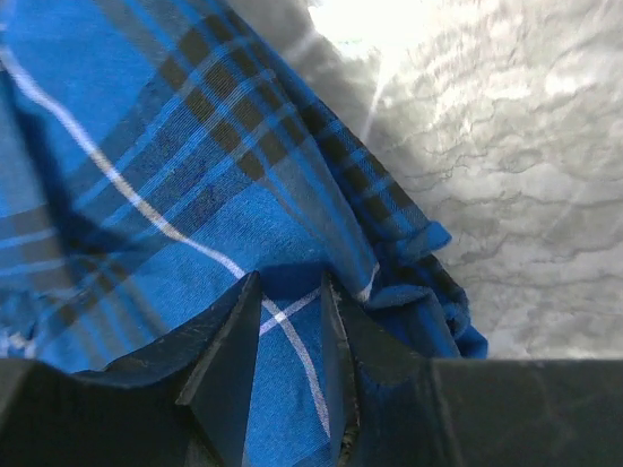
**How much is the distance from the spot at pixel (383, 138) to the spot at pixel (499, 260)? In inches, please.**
~2.0 in

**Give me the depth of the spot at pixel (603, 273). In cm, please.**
Approximately 12.8 cm.

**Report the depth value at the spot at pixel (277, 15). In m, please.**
The camera is 0.134 m from the spot at pixel (277, 15).

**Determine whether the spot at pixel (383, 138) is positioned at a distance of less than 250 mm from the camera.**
yes

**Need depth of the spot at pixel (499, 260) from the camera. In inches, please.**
5.4 in, roughly.

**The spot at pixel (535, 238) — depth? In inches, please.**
Maybe 5.2 in.

